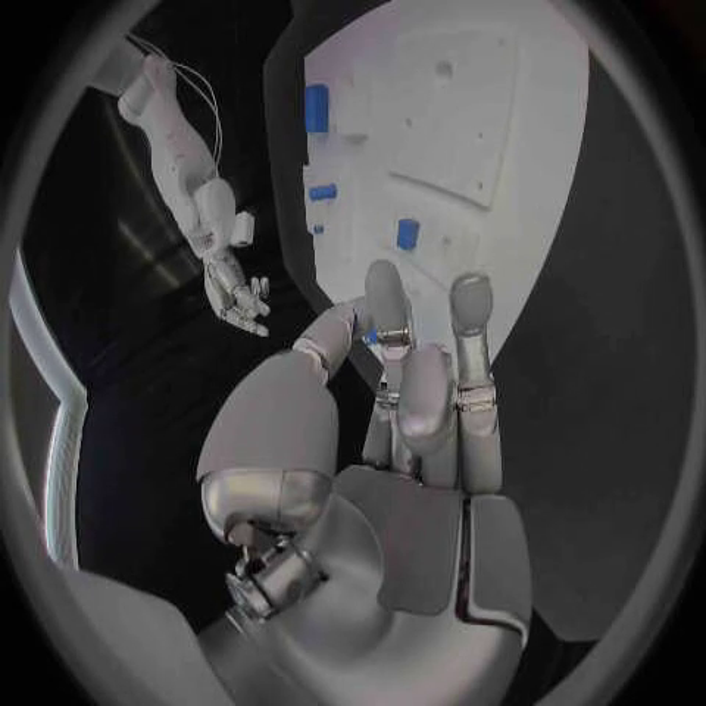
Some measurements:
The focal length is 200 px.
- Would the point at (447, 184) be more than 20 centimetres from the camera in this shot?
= nope
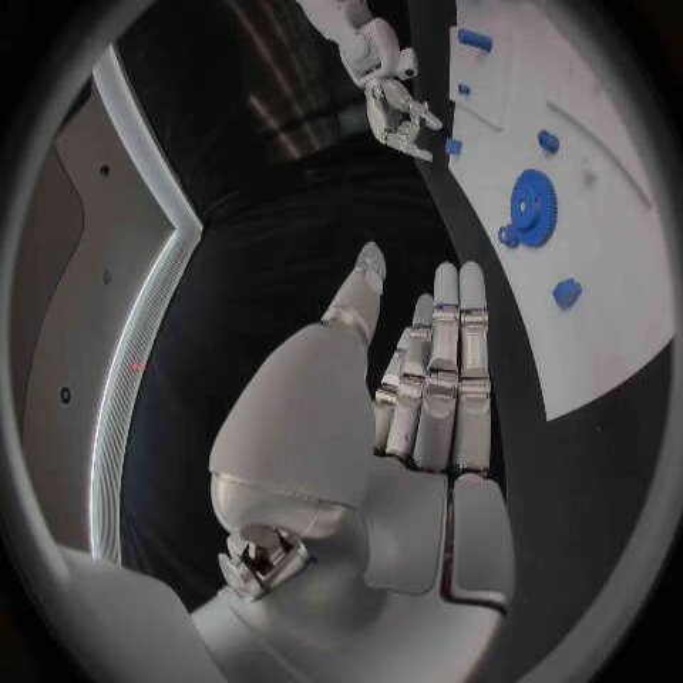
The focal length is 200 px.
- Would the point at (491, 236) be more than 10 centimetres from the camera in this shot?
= yep
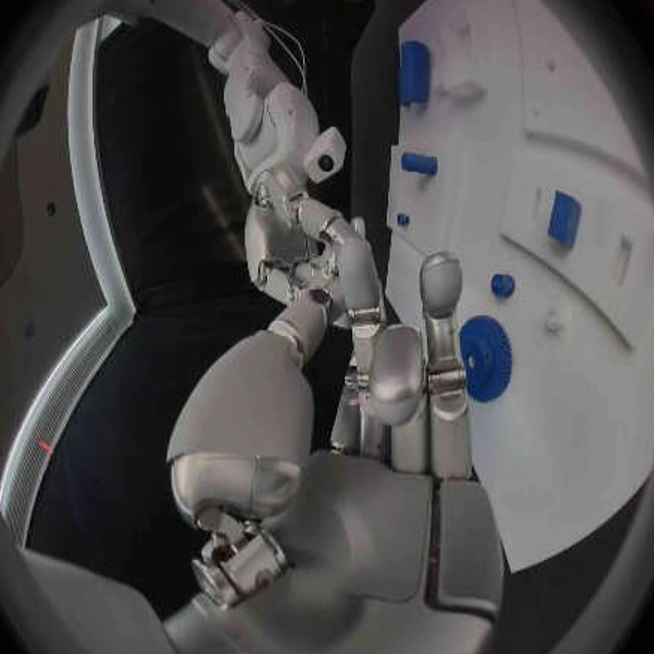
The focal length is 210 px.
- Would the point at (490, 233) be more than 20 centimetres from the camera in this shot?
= nope
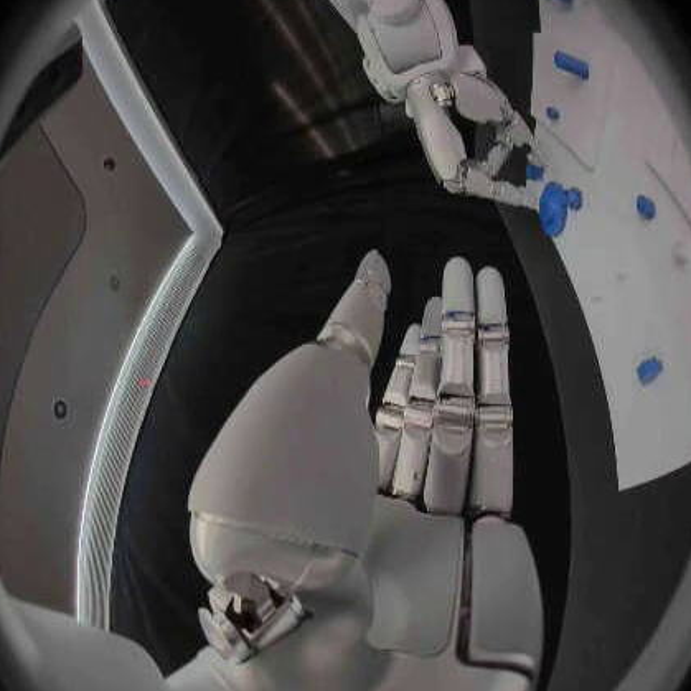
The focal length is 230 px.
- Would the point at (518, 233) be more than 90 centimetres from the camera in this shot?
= nope
